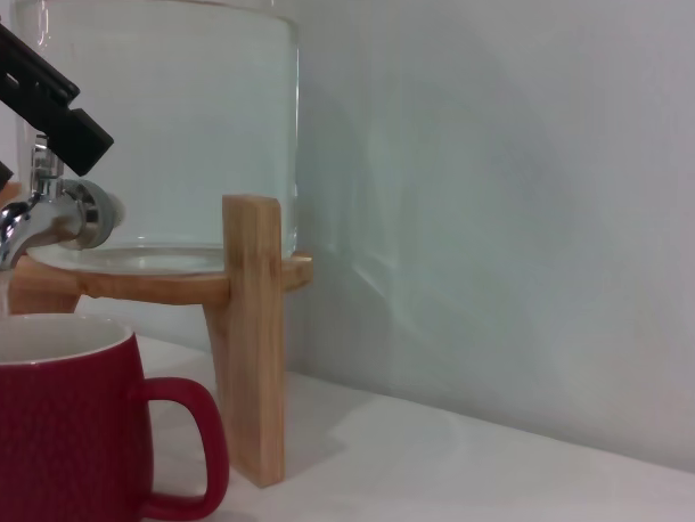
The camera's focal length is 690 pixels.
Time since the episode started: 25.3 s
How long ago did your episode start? The episode started 25.3 s ago.
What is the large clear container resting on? It is resting on a wooden stand.
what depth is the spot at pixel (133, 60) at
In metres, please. 0.332 m
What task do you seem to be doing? I seem to be filling a mug with water from a glass dispenser.
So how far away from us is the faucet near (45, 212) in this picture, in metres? 0.311 m
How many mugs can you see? There is one mug in view.
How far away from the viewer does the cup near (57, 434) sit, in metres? 0.258 m
